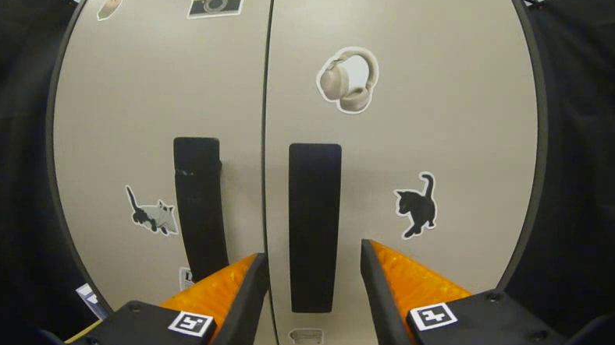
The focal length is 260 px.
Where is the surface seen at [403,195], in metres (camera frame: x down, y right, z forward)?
(0.021, 0.074, 0.184)

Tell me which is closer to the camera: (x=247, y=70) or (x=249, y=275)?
(x=249, y=275)

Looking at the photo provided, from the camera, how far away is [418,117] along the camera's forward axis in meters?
0.17

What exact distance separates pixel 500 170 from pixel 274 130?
20.7 centimetres

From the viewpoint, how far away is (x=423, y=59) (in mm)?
166

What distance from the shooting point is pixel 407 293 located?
0.298 ft

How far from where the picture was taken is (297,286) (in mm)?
165

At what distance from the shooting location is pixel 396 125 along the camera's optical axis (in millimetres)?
176

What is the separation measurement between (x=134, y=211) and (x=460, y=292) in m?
0.26

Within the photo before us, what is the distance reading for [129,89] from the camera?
0.595 feet

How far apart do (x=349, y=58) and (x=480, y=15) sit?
16.2cm

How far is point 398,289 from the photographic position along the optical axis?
9.6 cm

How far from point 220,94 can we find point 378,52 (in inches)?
5.10

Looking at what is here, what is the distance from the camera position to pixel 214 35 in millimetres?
170

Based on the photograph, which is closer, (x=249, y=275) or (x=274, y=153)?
(x=249, y=275)

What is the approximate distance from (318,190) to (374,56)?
122mm

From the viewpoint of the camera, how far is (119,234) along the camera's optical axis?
0.19 meters

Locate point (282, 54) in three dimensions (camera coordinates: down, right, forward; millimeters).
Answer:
(-101, -20, 169)

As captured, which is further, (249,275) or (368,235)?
(368,235)

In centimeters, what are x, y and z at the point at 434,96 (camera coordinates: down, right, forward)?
(-6.6, 10.1, 17.1)

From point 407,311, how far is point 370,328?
0.635 ft
